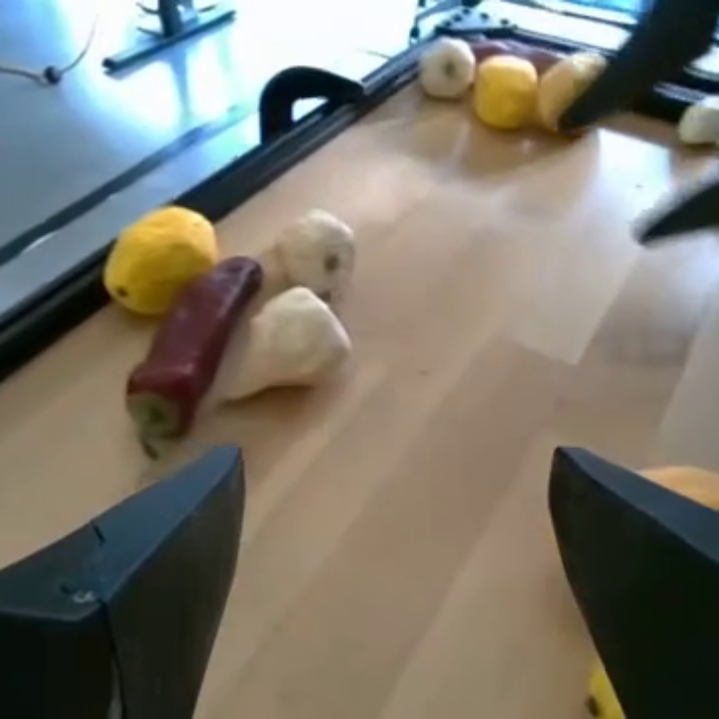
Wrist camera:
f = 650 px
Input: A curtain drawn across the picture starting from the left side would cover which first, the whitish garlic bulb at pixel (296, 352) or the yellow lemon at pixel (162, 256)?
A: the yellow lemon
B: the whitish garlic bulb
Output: A
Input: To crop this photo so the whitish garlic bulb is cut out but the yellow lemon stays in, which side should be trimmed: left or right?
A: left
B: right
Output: B
